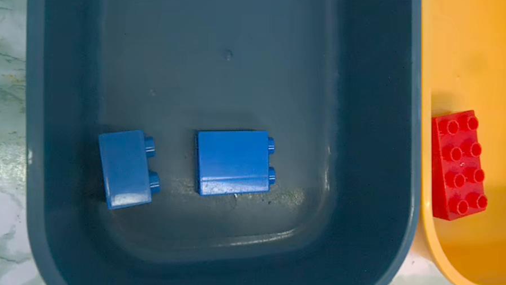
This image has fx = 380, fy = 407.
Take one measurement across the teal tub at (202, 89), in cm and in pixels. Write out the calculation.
Actual span ≈ 16.8 cm
Edges: (26, 89), (420, 89)
Span in pixels = 420 − 26 = 394 px
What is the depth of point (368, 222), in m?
0.208
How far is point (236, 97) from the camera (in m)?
0.222
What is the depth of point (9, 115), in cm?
18.9
